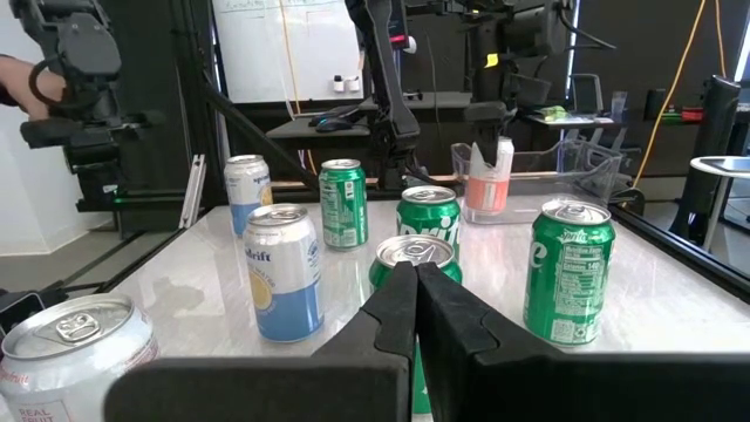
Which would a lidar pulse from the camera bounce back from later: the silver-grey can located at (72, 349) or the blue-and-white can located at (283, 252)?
The blue-and-white can.

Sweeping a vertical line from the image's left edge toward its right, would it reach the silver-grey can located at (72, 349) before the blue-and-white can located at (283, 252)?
Yes.

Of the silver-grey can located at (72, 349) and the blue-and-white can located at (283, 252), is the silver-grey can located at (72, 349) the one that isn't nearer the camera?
No.

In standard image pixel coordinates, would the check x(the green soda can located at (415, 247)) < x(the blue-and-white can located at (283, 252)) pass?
No.

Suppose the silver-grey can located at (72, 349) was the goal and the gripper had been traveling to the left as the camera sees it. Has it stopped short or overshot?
Stopped short.

